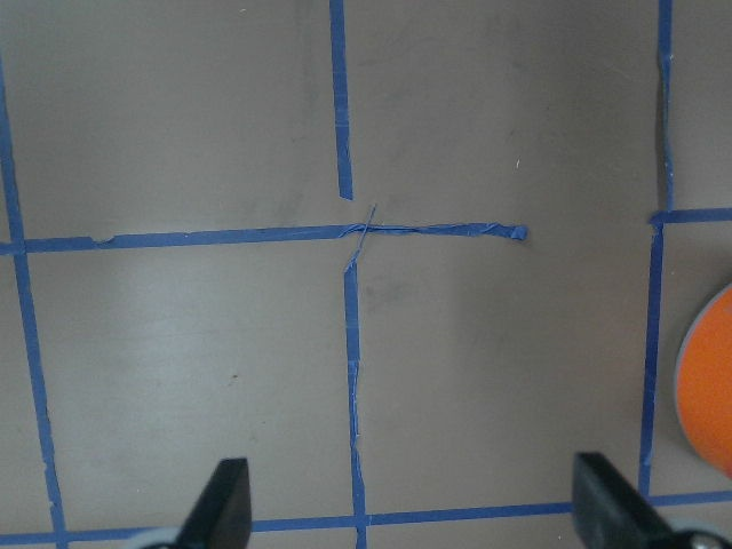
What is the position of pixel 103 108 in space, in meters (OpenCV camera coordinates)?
(-0.187, -0.120, 0.376)

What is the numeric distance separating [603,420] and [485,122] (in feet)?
0.831

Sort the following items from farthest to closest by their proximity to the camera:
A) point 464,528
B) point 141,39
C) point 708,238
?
1. point 464,528
2. point 708,238
3. point 141,39

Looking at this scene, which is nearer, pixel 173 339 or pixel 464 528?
pixel 173 339

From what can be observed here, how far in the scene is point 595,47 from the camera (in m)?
0.381

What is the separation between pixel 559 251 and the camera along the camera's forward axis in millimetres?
403

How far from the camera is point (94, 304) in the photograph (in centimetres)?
39.7

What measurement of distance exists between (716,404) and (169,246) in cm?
40.8

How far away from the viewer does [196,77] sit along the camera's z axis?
0.375 metres

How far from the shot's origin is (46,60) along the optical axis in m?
0.369

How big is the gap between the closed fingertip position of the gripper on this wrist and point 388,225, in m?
0.254

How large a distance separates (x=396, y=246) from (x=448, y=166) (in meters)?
0.070

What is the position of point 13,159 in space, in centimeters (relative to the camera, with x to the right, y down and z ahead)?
(-25.4, -8.4, 37.9)

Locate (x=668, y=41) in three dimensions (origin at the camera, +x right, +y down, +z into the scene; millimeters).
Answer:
(218, -170, 382)

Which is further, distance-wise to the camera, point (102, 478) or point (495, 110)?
point (102, 478)

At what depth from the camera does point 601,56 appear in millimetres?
382

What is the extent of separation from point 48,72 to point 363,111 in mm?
222

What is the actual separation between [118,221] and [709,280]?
1.479 ft

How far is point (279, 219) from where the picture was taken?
1.287ft

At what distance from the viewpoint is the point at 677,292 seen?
0.412 meters

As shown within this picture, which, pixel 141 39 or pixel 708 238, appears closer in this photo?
pixel 141 39

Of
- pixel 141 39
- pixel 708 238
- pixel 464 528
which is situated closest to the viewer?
pixel 141 39

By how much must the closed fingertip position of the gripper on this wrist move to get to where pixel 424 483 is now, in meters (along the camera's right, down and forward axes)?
(0.034, 0.110, 0.269)

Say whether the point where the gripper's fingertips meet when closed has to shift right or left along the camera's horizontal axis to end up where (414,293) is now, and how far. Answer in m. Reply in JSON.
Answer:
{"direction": "right", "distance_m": 0.024}

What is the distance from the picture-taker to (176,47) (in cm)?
37.1

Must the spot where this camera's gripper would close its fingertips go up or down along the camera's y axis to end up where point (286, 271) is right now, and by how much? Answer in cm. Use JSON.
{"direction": "up", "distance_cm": 6.1}

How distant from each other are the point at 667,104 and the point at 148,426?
18.16 inches
